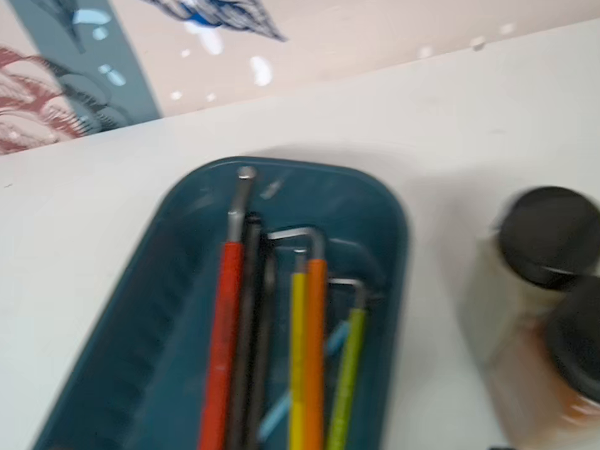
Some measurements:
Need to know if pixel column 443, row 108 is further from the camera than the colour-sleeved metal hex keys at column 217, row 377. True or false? True.
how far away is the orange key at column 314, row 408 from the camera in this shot The depth is 240 mm.
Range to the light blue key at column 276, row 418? About 252 mm.
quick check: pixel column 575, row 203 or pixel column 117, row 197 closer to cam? Pixel column 575, row 203 sits closer.
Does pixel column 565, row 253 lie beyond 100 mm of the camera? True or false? True.
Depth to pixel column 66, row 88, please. Looks like 419 mm.
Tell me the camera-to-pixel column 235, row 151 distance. The depth is 395 mm.
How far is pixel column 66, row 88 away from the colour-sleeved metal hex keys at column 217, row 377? ~335 mm
